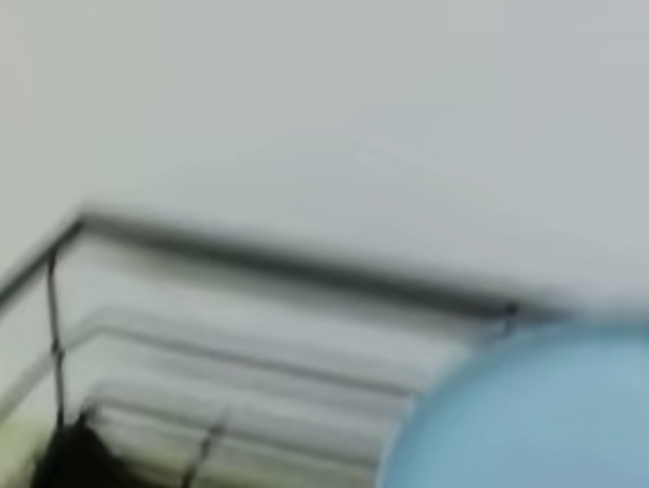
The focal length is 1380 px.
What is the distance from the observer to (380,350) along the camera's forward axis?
59.9cm

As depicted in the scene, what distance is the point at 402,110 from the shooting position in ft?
1.772

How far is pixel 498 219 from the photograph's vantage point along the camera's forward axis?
55.0cm

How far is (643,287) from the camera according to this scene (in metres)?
0.548

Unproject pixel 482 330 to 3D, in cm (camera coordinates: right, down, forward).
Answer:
(6.5, 3.6, 58.0)

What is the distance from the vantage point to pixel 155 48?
555 millimetres

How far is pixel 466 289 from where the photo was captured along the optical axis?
1.858ft

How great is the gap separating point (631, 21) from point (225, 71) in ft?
0.500

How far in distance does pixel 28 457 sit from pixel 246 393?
0.105 metres

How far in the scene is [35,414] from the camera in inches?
25.59

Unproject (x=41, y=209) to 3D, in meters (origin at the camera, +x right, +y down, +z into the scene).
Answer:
(-0.124, -0.016, 0.602)

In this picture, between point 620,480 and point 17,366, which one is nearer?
point 620,480

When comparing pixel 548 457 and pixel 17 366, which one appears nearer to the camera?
pixel 548 457

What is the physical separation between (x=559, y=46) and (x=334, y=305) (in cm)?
14.7

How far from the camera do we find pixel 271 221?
1.891ft

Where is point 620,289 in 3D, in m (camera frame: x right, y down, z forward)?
(0.114, 0.018, 0.551)

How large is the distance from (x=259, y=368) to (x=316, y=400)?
29 millimetres

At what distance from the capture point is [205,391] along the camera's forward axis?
2.076 ft

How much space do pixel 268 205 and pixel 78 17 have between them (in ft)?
0.354

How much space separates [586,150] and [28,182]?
0.772 feet

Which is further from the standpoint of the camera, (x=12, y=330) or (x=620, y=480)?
(x=12, y=330)
